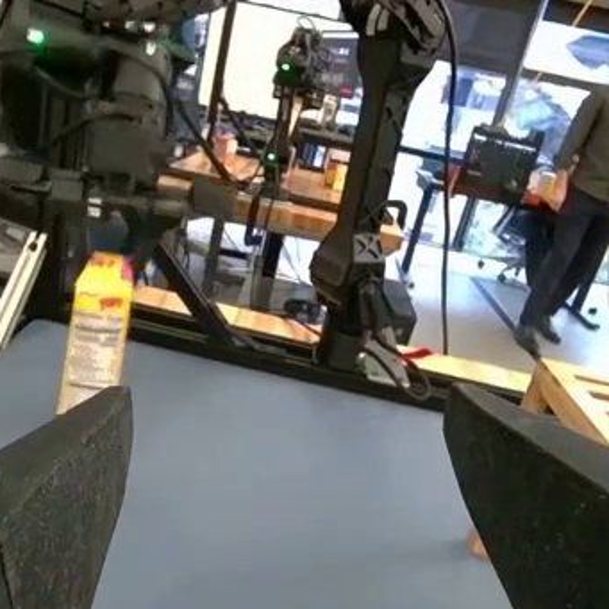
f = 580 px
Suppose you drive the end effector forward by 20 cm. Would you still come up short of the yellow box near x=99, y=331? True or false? true
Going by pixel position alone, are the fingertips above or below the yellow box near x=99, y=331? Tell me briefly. In the picture, the fingertips are below the yellow box near x=99, y=331.
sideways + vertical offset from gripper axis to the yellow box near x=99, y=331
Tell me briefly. Move 12.7 cm left and 11.2 cm down.
